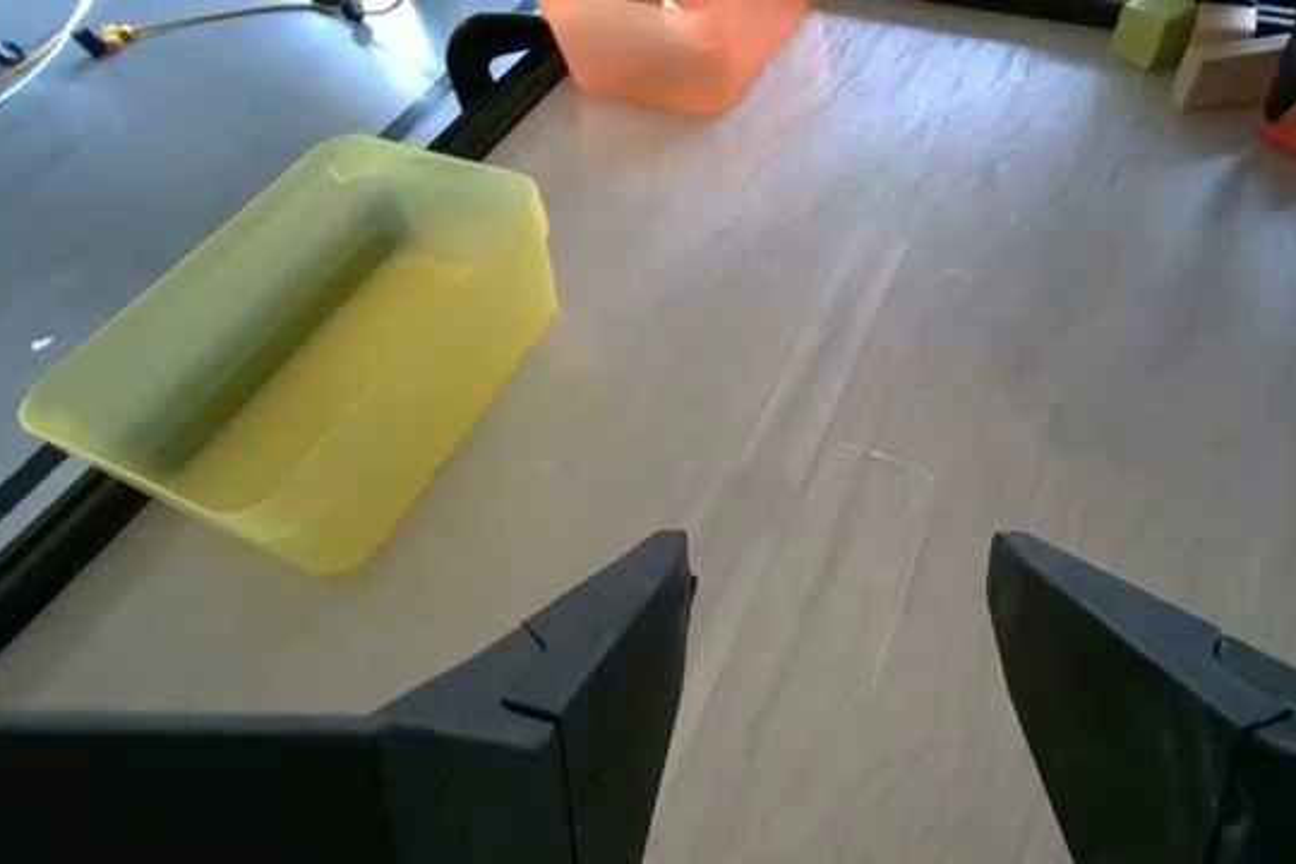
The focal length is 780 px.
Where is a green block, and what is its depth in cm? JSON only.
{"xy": [1155, 46], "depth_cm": 45.3}
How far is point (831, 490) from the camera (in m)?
0.316
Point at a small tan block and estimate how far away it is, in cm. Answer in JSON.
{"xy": [1225, 80], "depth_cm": 42.7}
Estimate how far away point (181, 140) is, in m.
2.039
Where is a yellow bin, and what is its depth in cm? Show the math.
Position in the image: (274, 394)
Opposite edges: (202, 246), (456, 440)
Apparent size = sqrt((456 - 202)^2 + (440 - 246)^2) = 320 px
Physical size: about 13.6 cm
Depth = focal length * physical size / apparent size = 780 * 13.6 / 320 = 33.1 cm
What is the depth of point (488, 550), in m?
0.311
